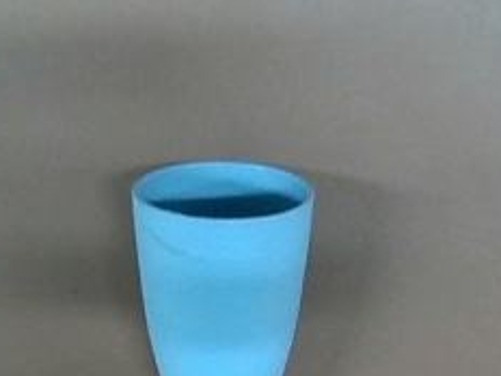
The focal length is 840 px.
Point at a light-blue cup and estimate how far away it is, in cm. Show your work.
Location: (221, 227)
Edge pixels: (143, 290), (301, 290)
Size in the image = 301 - 143 = 158 px
True size ≈ 7.0 cm
Depth = focal length * true size / size in the image = 840 * 7.0 / 158 = 37.2 cm
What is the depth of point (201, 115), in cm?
38.1
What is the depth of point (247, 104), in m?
0.379
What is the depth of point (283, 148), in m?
0.386
